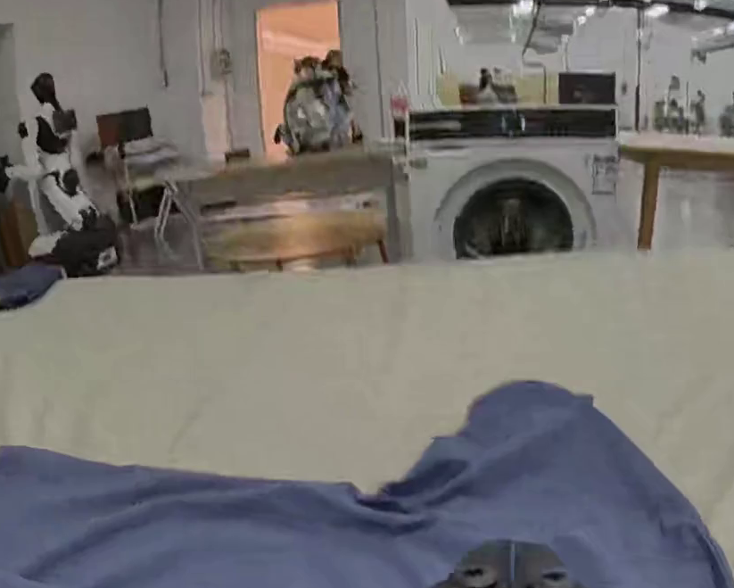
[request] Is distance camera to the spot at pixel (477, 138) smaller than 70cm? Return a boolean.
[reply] False
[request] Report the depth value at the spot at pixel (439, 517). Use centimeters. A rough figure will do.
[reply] 32
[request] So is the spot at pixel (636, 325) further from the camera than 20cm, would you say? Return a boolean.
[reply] True
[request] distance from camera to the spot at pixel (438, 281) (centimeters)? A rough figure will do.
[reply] 81
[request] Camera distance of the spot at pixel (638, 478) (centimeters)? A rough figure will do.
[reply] 31
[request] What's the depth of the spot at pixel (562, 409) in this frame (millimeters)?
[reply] 378
